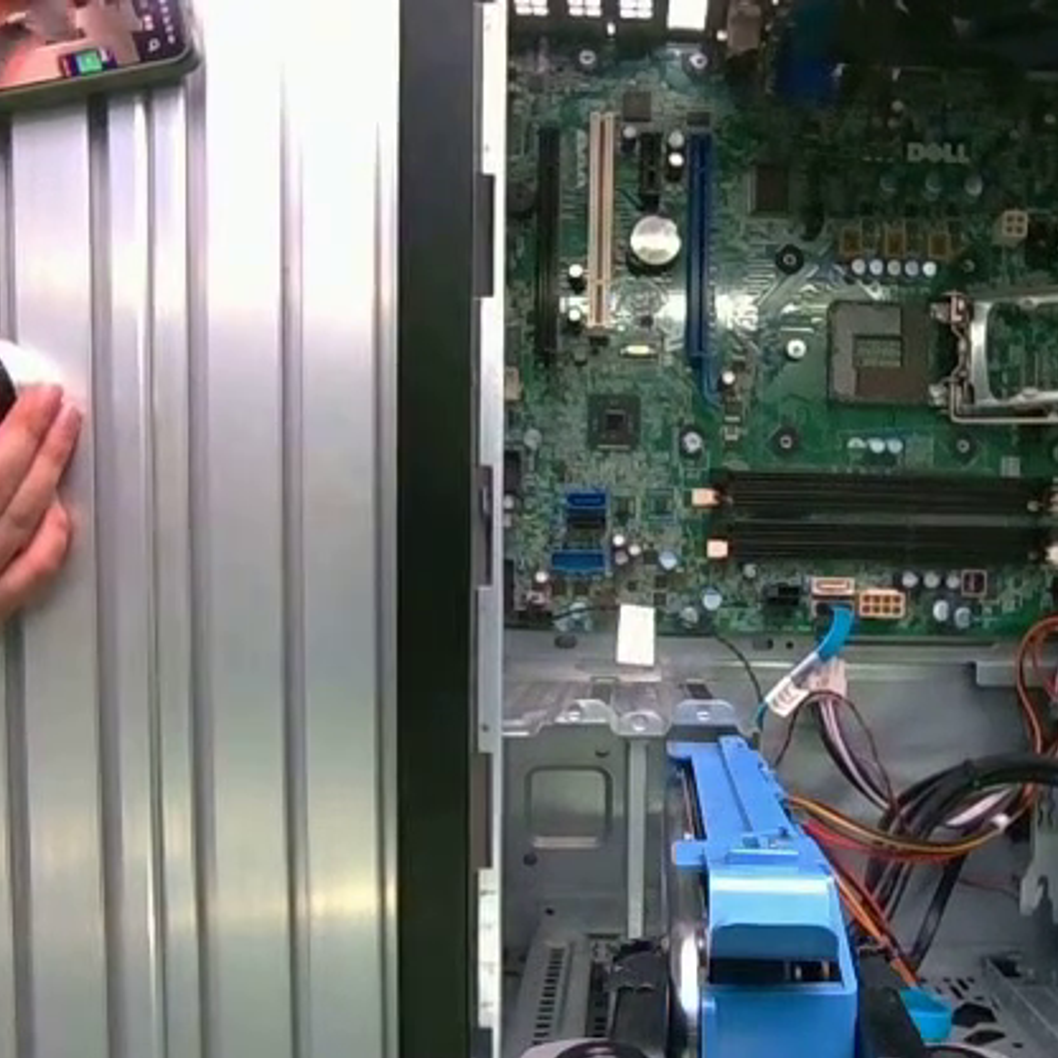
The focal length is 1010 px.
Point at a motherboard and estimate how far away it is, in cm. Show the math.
Pixel: (741, 253)
Edge pixels: (785, 632), (800, 93)
Size in the image = sqrt((800 - 785)^2 + (632 - 93)^2) = 539 px
Actual size ≈ 22.2 cm
Distance from the camera = focal length * actual size / size in the image = 1010 * 22.2 / 539 = 41.6 cm
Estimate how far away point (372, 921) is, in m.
0.434
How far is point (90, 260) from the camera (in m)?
0.418
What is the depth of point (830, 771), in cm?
43.5
